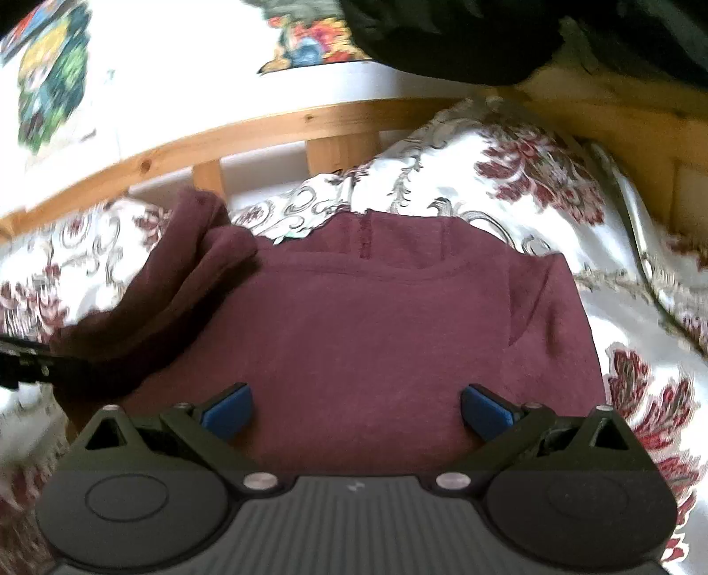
**Depth to pixel (358,186), please. Measure in metres.**
0.396

**What's the camera's distance to pixel (347,249), in metres?**
0.295

**What is the distance between the camera and pixel (112,203), in metres?**
0.438

**does pixel (231,120) sit further than 0.3 m away from the lens
(Y/N)**
Y

**Range to pixel (238,129), in metres?**
0.441

